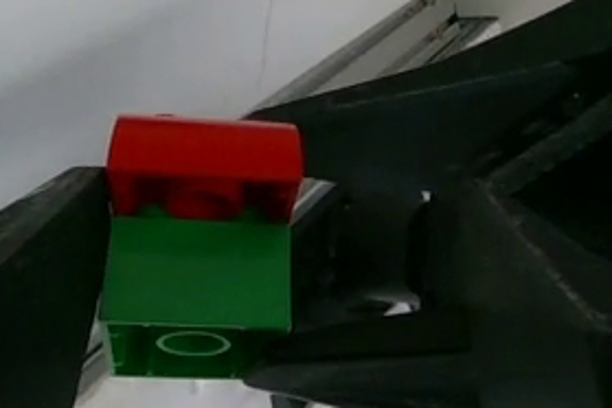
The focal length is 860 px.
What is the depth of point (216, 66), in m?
0.469
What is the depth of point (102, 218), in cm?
14.7
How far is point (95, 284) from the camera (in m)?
0.142
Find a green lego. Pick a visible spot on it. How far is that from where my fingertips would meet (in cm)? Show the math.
Where the fingertips would meet: at (278, 194), depth: about 14.9 cm
Green lego: at (194, 288), depth: about 14.4 cm
Forward = object depth - fingertip depth = 14.4 - 14.9 = -0.5 cm
Right of the fingertips: about -1.4 cm
Down from the fingertips: about 1.5 cm
Total distance = sqrt(forward^2 + right^2 + down^2) = sqrt((-0.5)^2 + (-1.4)^2 + 1.5^2) = 2.1 cm
